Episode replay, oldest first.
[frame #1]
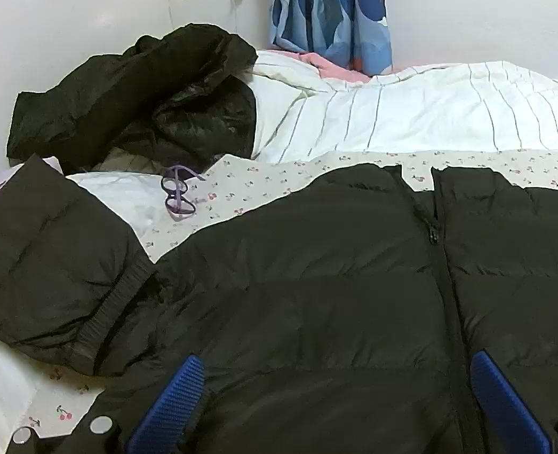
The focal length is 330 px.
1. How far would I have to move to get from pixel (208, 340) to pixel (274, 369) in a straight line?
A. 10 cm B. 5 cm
B
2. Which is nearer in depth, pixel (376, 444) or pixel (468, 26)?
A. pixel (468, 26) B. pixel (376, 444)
B
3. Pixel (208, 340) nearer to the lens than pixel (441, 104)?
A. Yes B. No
A
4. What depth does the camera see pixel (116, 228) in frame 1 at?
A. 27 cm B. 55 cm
A
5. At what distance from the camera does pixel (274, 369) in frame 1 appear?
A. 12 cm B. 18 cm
B
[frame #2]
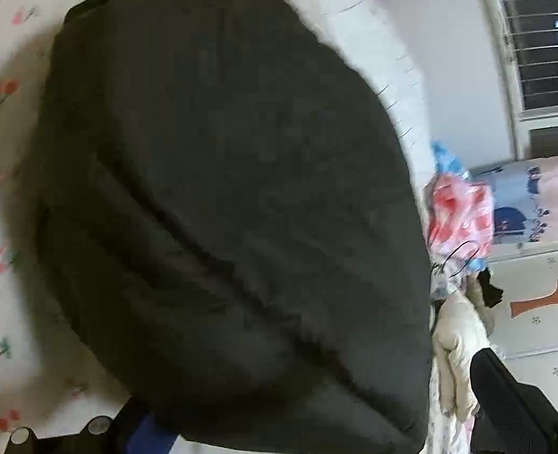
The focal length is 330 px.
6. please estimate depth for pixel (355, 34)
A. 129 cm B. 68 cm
B
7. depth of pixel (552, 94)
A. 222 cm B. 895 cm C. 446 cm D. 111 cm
D
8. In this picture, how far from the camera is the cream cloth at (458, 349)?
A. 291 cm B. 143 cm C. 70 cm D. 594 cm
C
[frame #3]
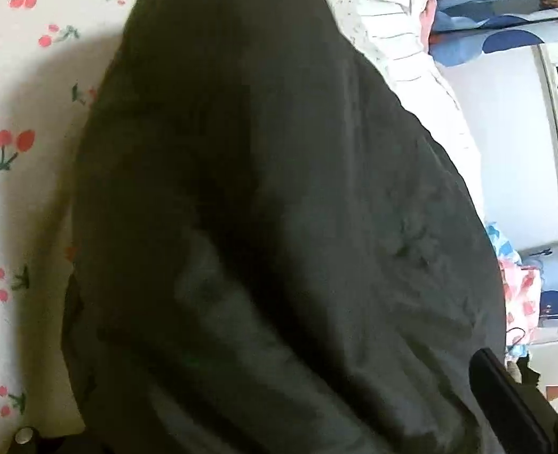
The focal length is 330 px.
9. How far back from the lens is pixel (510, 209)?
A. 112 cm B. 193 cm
A
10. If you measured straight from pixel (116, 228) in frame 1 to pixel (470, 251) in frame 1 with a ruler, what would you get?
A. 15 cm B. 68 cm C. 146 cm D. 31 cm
D
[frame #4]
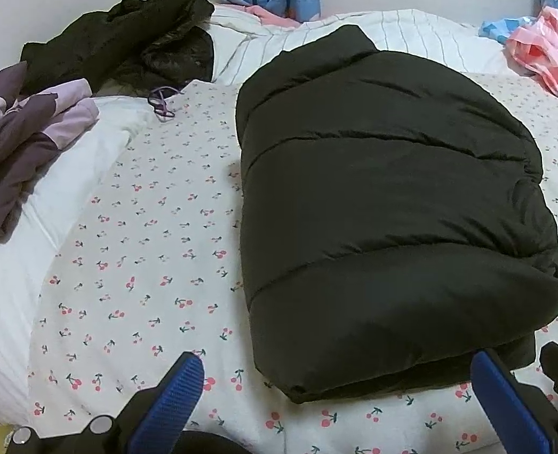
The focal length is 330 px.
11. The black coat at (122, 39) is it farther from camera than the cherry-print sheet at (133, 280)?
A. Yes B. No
A
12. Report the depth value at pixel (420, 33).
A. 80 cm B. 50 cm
A
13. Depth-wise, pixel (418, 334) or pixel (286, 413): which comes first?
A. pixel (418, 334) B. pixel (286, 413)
A
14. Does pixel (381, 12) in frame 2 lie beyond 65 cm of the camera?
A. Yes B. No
A
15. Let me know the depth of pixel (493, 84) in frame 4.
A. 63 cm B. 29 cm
A
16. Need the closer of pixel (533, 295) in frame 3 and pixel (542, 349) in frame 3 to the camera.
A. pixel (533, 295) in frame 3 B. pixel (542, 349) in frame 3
A
